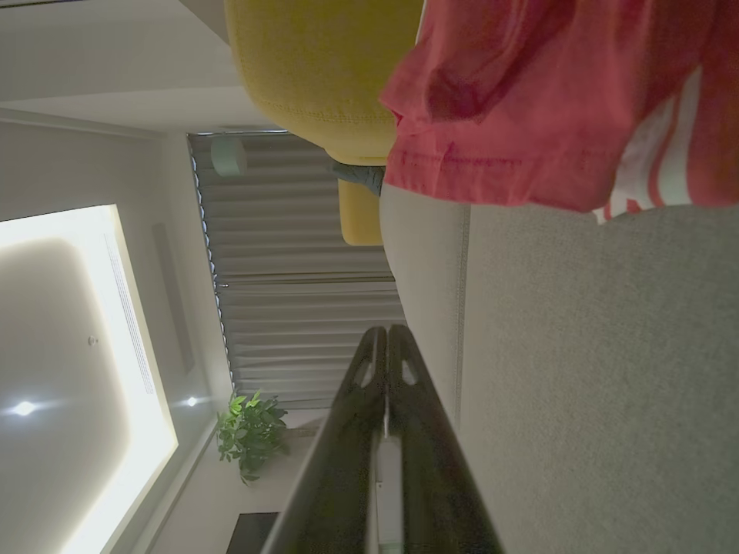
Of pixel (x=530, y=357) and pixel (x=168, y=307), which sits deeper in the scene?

pixel (x=168, y=307)

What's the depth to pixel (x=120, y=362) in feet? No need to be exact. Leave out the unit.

10

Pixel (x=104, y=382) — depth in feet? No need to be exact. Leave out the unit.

9

